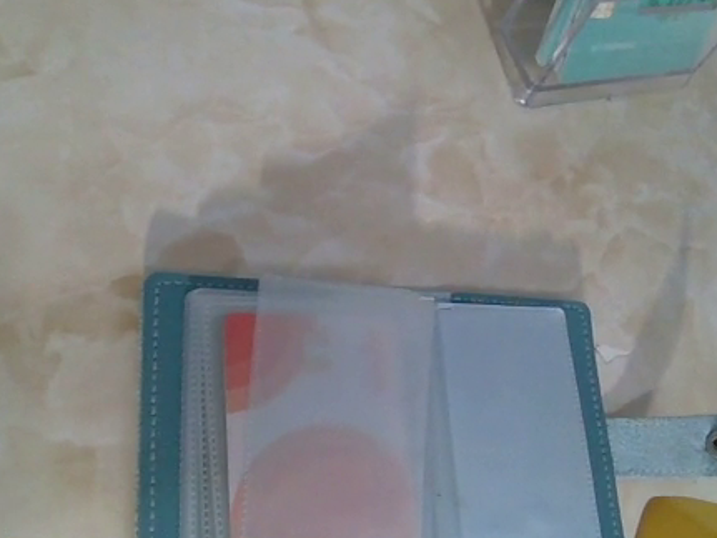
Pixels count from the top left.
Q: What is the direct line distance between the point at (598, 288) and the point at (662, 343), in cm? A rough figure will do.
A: Straight line: 4 cm.
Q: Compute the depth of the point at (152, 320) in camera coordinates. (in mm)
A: Somewhere near 174 mm.
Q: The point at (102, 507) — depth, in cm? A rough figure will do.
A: Depth: 16 cm.
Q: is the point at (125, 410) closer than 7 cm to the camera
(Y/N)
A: N
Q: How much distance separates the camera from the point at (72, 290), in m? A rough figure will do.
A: The camera is 0.17 m from the point at (72, 290).
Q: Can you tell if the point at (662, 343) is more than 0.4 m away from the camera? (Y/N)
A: N
